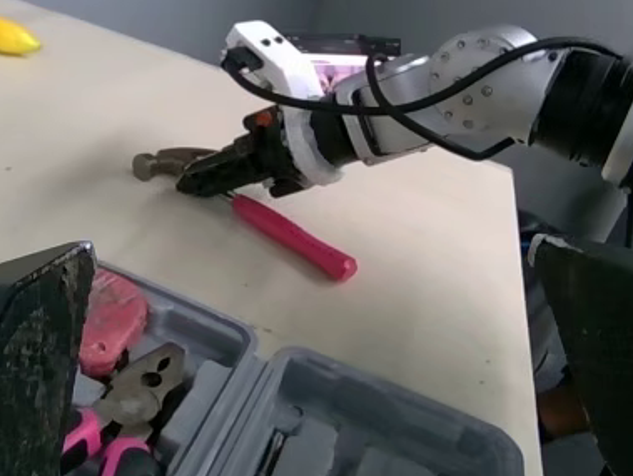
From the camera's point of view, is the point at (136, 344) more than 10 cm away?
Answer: Yes.
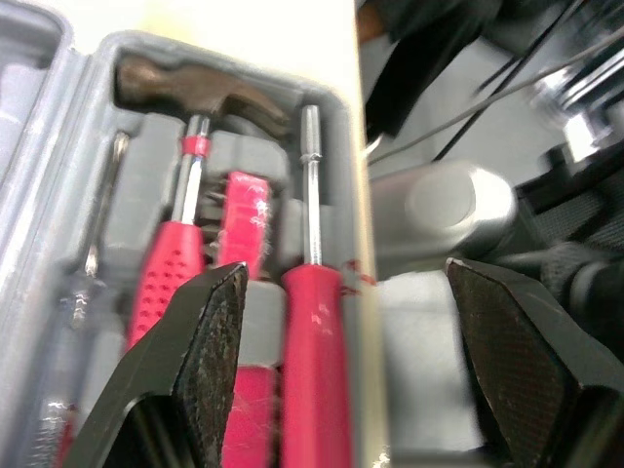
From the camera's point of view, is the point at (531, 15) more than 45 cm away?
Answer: Yes.
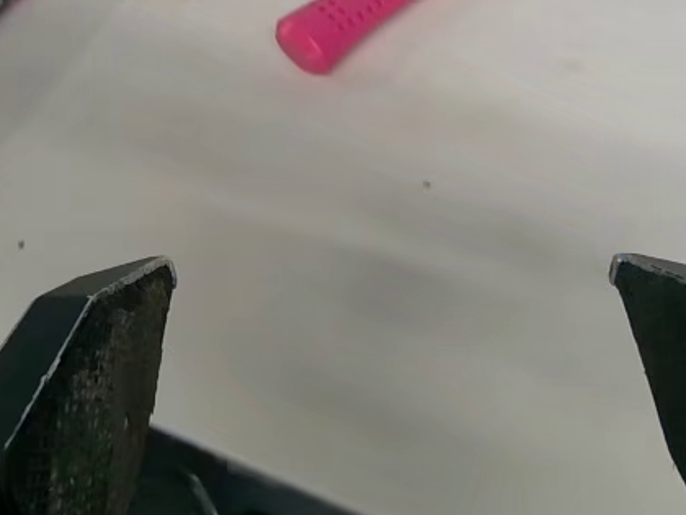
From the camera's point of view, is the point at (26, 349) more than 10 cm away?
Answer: No.
